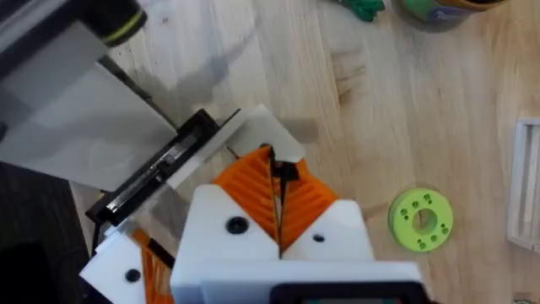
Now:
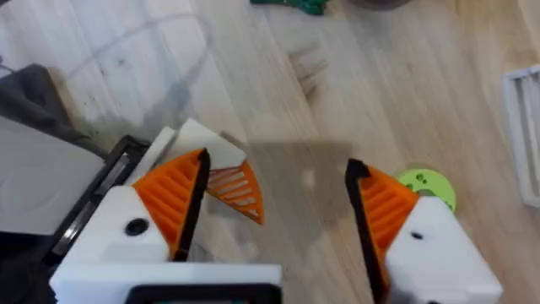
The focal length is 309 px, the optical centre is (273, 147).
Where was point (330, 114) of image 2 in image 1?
[357, 119]
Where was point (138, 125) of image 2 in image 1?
[171, 89]
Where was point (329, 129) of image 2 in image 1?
[353, 134]
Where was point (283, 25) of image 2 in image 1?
[332, 23]
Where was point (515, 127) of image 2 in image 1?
[518, 168]
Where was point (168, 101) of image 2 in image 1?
[205, 72]
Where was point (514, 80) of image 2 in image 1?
[526, 126]
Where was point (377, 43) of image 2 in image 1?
[415, 62]
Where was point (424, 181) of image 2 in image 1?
[430, 202]
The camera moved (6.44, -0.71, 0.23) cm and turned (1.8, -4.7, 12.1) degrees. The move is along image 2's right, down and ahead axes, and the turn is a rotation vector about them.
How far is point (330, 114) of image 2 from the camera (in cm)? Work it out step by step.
In image 1: (357, 119)
Lens distortion: small
Corrected for the turn = (357, 119) rotated by (-1.8, 4.7, -12.1) degrees = (377, 108)
Parallax in x = 377 - 330 = 47 px
Pixels from centre = 377 - 273 = 104 px
Depth = (focal length · move right - pixels from centre · move ahead) / parallax = (309 · 6.44 - 104 · 0.23) / 47 = (1989.96 - 23.92) / 47 = 1966.04 / 47 = 41.8 cm
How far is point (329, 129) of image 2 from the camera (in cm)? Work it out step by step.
In image 1: (353, 134)
Lens distortion: small
Corrected for the turn = (353, 134) rotated by (-1.8, 4.7, -12.1) degrees = (377, 124)
Parallax in x = 377 - 329 = 48 px
Pixels from centre = 377 - 273 = 104 px
Depth = (focal length · move right - pixels from centre · move ahead) / parallax = (309 · 6.44 - 104 · 0.23) / 48 = (1989.96 - 23.92) / 48 = 1966.04 / 48 = 41.0 cm
